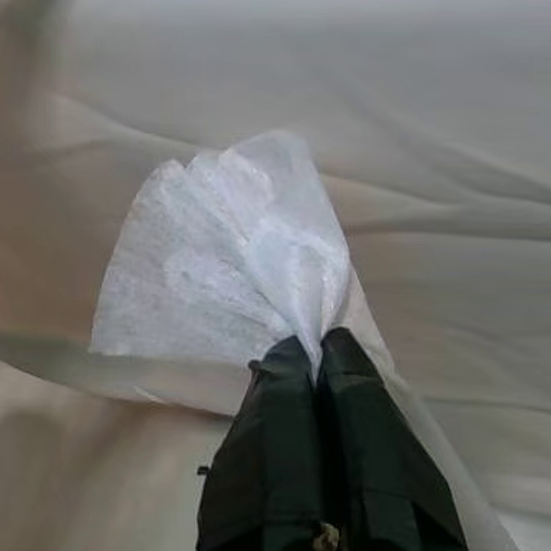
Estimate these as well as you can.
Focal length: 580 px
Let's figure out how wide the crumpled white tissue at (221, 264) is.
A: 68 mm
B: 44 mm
B
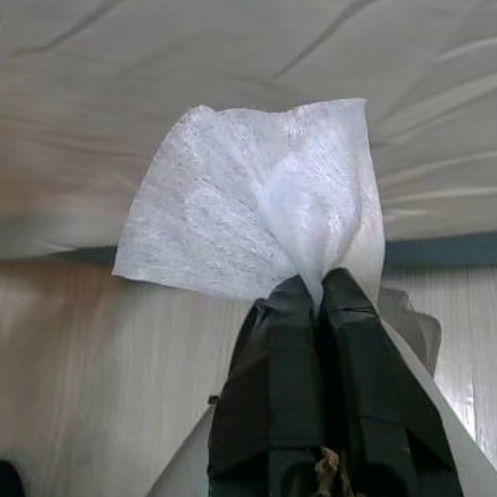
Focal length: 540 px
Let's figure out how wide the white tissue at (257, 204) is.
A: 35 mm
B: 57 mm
B
